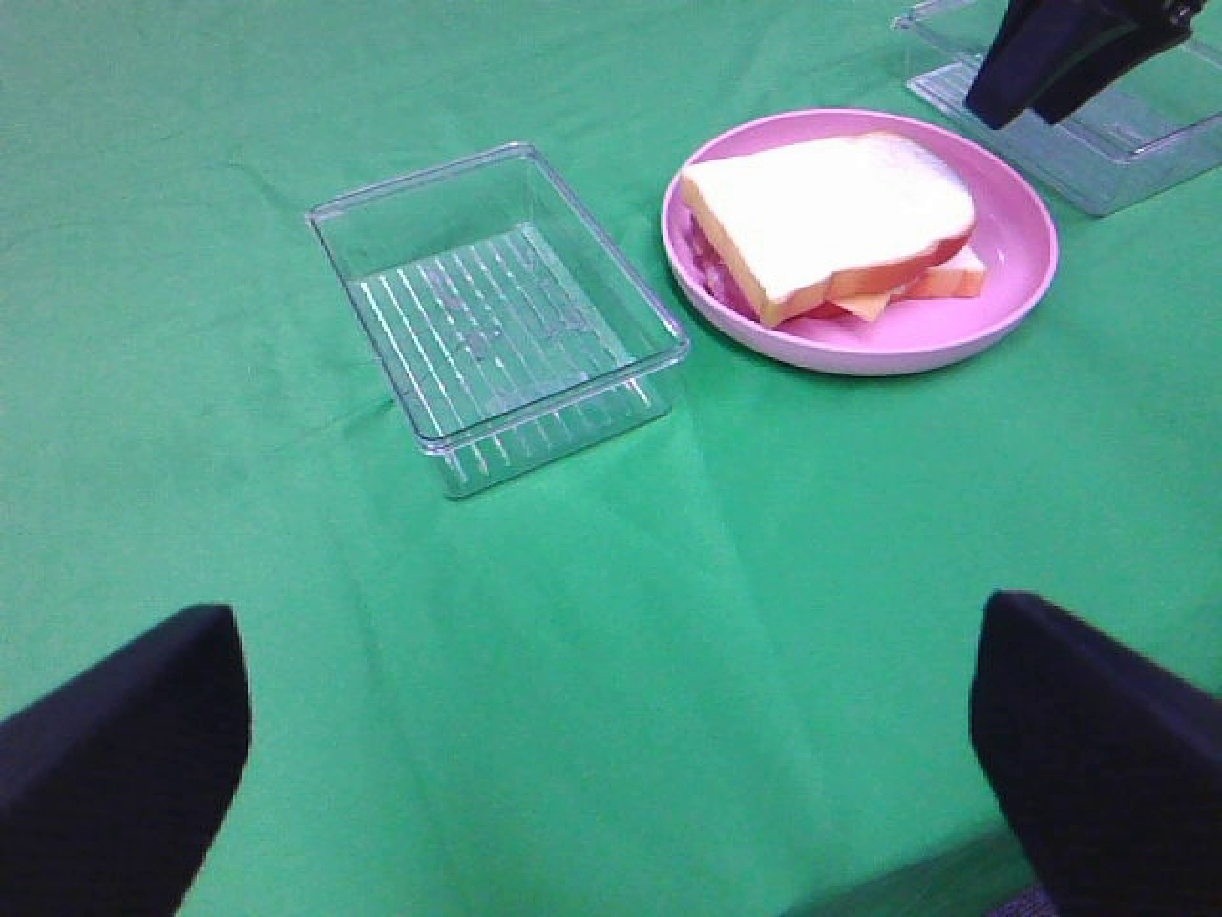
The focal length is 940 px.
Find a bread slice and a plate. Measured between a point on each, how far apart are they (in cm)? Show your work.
Bread slice: pixel (812, 220), depth ≈ 50.6 cm
Plate: pixel (919, 335), depth ≈ 49.5 cm
Difference in the image plane ≈ 8.2 cm
Depth difference = 50.6 − 49.5 = 1.1 cm
Total distance = √(difference in the image plane² + depth difference²) = √(8.2² + 1.1²) = 8.3 cm
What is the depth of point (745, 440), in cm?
45.8
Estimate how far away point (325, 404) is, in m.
0.481
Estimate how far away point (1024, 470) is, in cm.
44.2
